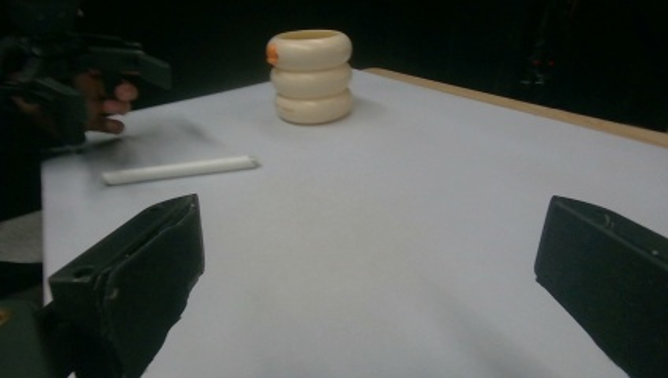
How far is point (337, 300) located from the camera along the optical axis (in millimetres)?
199

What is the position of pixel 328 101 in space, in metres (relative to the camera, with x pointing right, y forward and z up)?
(-0.006, 0.416, 0.106)

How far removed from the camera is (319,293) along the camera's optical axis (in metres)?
0.204

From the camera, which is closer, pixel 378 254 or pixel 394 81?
pixel 378 254

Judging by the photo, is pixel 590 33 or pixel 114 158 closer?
pixel 114 158

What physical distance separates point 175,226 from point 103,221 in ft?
0.821

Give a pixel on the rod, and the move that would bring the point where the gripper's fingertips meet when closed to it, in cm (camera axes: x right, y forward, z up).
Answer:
[180,169], offset (-15.7, 21.7, 2.5)

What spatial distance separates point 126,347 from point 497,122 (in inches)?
16.99

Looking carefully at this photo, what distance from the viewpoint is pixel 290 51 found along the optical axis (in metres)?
0.382

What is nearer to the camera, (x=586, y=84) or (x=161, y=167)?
(x=161, y=167)

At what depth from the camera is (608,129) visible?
0.424 meters

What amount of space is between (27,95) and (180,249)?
0.293 m

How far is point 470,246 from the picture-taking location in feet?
0.760

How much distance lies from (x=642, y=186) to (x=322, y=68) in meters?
0.321

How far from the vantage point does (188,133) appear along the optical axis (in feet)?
1.410

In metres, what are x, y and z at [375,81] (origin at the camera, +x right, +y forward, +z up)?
(0.072, 0.582, 0.183)

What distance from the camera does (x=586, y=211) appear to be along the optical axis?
75mm

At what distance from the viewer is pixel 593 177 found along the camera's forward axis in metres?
0.297
